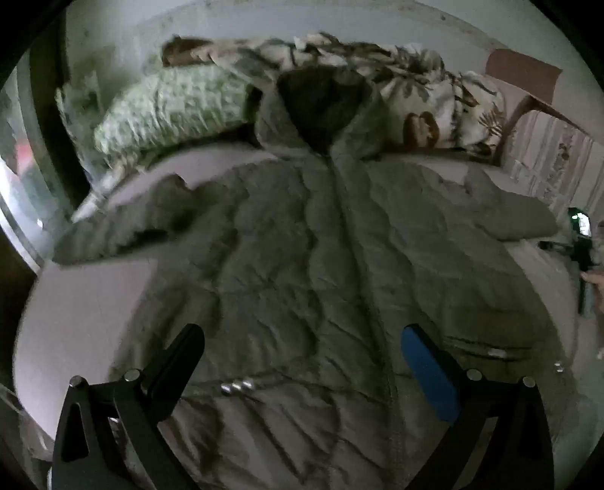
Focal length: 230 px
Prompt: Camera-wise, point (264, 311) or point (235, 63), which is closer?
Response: Point (264, 311), by the look of it.

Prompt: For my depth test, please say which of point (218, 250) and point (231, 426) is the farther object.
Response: Point (218, 250) is more distant.

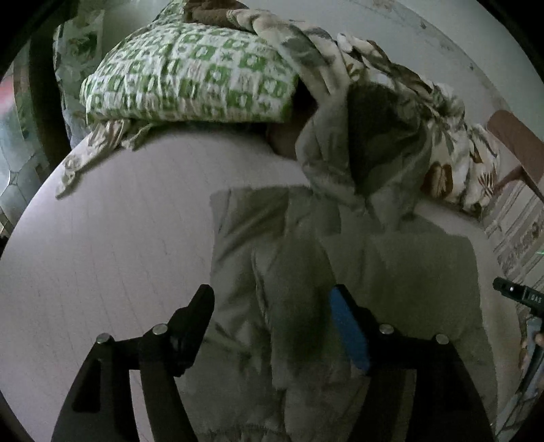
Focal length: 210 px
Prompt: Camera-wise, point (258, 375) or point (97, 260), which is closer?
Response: Point (258, 375), by the look of it.

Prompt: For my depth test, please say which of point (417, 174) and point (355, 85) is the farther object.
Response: Point (417, 174) is more distant.

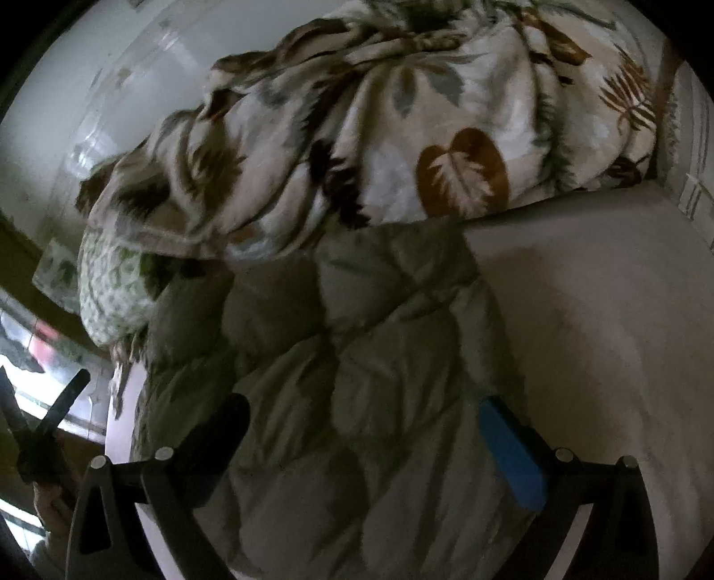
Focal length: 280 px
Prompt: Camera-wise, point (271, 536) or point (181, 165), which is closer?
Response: Point (271, 536), by the look of it.

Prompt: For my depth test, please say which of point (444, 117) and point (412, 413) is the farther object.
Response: Point (444, 117) is more distant.

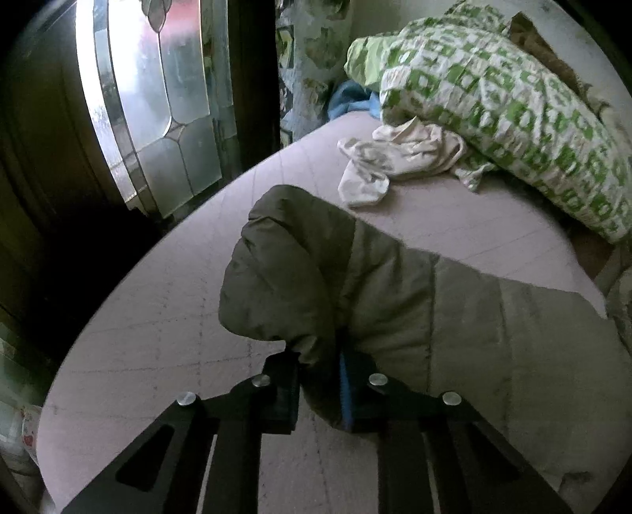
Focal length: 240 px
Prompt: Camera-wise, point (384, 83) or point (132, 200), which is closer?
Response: Point (384, 83), by the look of it.

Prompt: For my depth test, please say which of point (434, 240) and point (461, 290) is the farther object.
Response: Point (434, 240) is more distant.

